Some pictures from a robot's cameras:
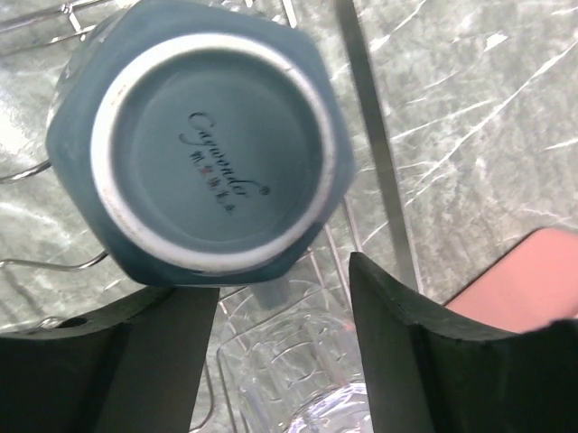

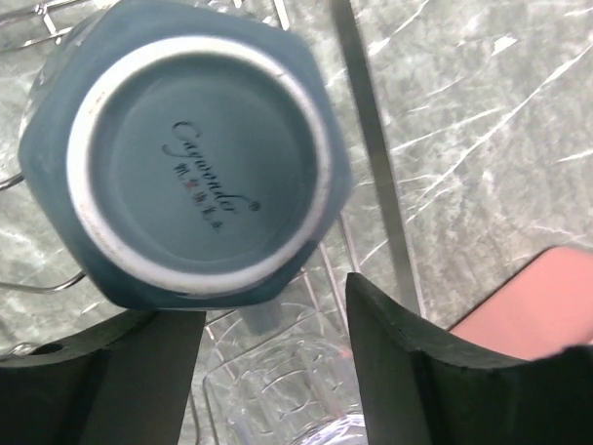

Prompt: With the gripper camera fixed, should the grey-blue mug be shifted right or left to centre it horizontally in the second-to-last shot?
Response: right

